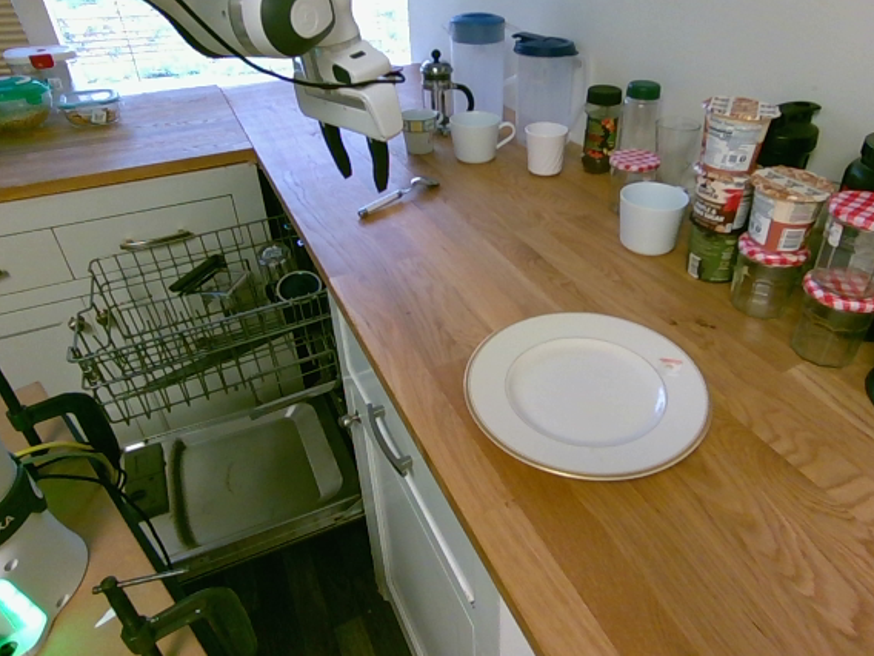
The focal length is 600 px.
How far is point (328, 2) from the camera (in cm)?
72.9
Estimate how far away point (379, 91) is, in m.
0.800
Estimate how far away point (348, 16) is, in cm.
78.7
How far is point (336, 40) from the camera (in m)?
0.784
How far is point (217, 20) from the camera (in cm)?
70.5
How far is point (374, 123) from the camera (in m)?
0.827
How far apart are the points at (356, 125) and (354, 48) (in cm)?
10.5
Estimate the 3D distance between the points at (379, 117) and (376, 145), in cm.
6.5
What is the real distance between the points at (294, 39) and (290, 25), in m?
0.016
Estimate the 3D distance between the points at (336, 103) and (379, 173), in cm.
11.4
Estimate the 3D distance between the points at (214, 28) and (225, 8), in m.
0.031
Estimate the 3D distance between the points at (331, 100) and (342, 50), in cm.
9.3
